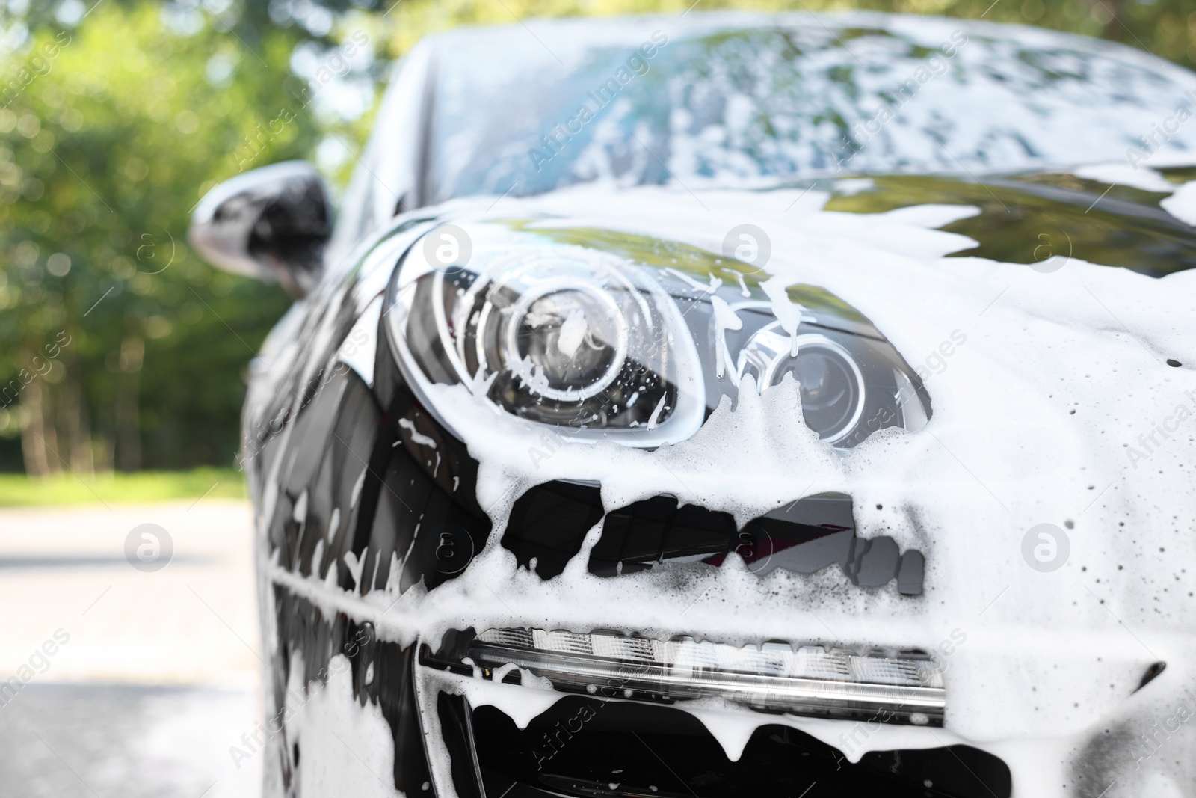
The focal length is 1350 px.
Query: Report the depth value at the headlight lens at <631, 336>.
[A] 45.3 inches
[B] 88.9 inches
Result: [A]
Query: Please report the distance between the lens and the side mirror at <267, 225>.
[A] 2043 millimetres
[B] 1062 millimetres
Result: [A]
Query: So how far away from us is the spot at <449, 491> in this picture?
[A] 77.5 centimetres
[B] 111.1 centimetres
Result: [B]
